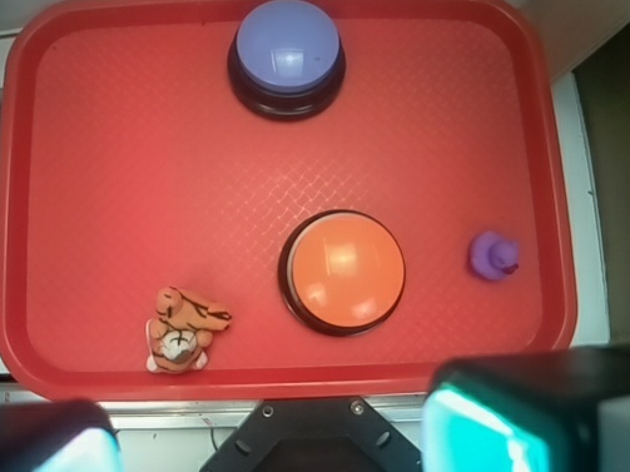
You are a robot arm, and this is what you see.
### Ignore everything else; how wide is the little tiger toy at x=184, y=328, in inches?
1.8 inches.

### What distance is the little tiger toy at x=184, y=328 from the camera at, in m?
0.279 meters.

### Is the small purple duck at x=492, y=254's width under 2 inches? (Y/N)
Y.

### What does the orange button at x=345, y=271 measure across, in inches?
3.2 inches.

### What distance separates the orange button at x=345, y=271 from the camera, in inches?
10.4 inches.

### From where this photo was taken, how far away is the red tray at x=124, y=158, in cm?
30.3 centimeters.

